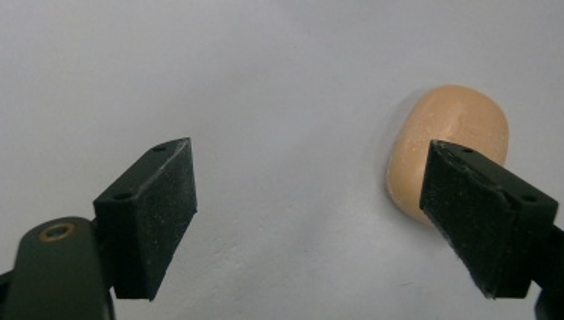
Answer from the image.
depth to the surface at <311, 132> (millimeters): 208
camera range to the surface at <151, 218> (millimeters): 78
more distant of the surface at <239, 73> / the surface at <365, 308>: surface at <239, 73>
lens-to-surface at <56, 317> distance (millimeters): 51
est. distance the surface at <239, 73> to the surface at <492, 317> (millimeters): 207
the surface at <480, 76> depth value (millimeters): 232
